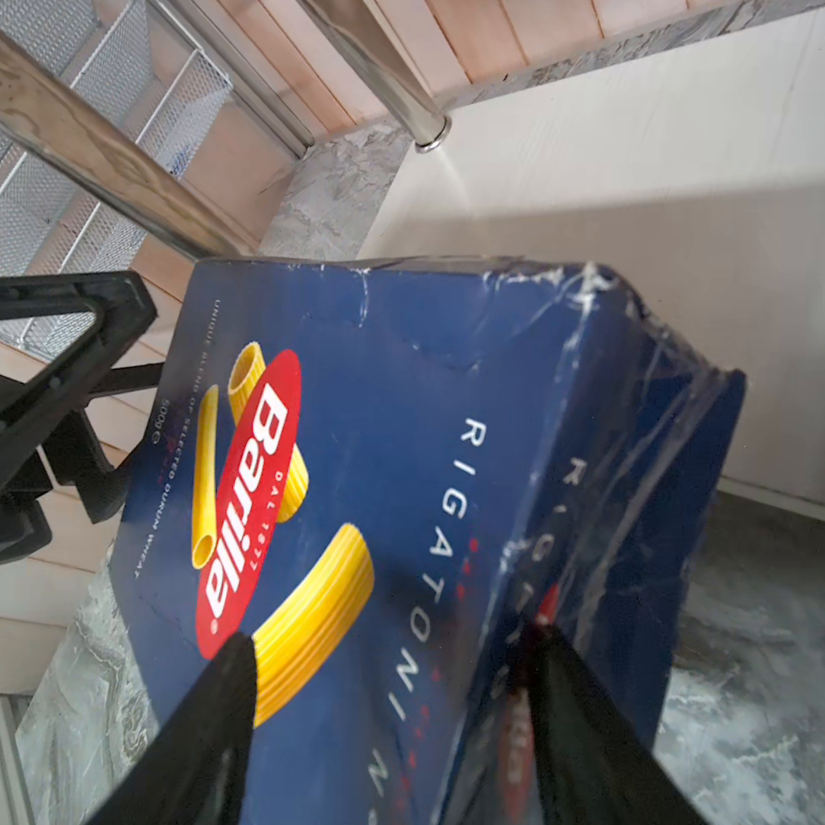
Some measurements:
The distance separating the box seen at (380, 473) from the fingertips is 3.1 centimetres.
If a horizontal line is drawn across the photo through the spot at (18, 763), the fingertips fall above it.
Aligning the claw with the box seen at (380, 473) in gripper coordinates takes 0.1 centimetres to the right and 2.3 centimetres up.
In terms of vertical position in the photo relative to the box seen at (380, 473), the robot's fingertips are further down.
